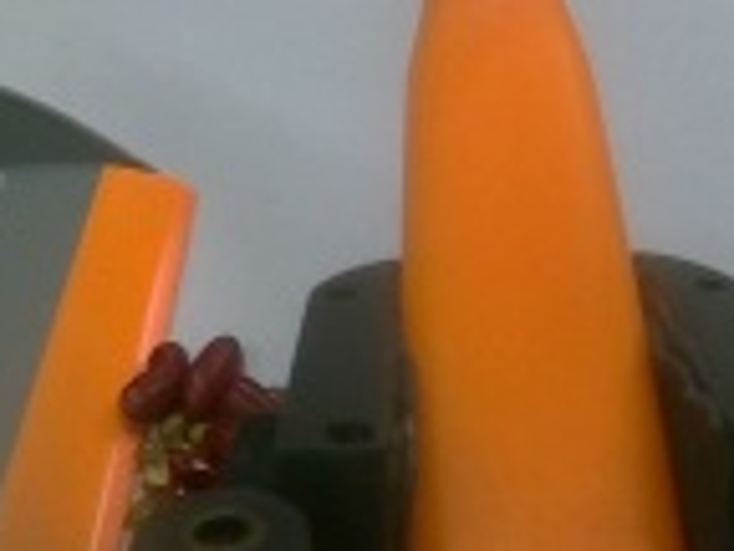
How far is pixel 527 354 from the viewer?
94mm

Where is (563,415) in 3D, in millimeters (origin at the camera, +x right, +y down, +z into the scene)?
(16, 11, 89)

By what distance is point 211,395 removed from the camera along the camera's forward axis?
164 mm

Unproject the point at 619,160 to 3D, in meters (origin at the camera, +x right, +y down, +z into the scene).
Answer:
(0.049, -0.022, 0.215)

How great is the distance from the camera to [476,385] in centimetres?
9.3

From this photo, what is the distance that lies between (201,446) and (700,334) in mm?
90

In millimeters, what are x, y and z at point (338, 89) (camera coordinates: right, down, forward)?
(-5, -38, 230)

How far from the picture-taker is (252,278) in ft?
0.63

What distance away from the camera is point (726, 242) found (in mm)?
199

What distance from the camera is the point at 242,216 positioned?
204mm

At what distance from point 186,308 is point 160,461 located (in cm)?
3.4

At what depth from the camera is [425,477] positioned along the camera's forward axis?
0.289 feet

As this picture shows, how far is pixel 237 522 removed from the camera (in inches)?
2.87

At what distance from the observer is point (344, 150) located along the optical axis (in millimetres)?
217

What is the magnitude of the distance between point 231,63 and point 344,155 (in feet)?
0.13
